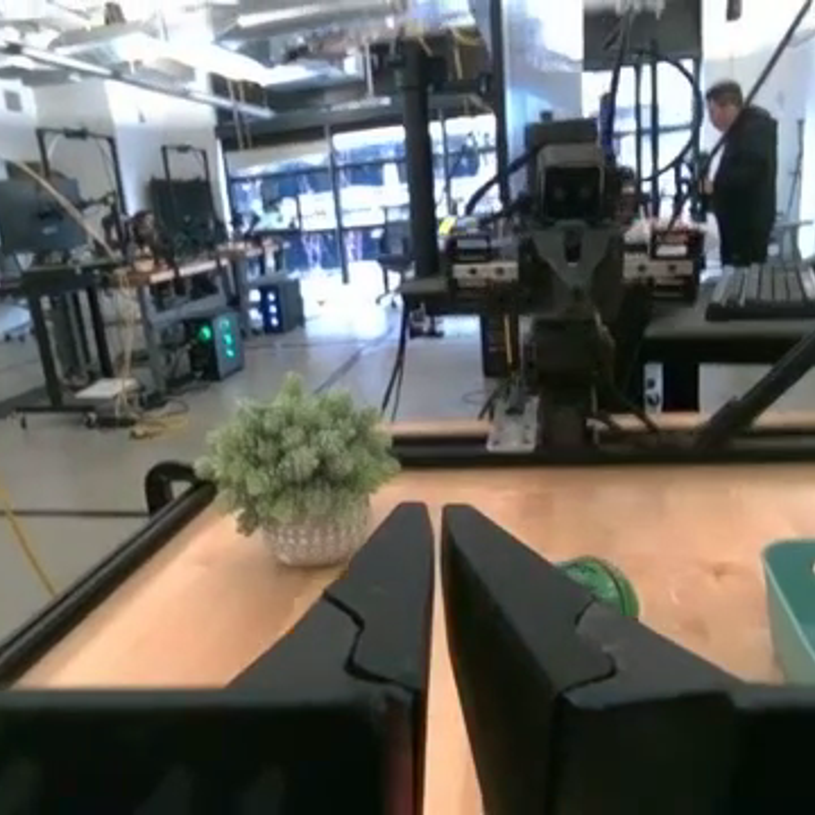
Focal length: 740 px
From the end effector fingertips to the fuzzy pale-green potted plant it is 43.3 cm.
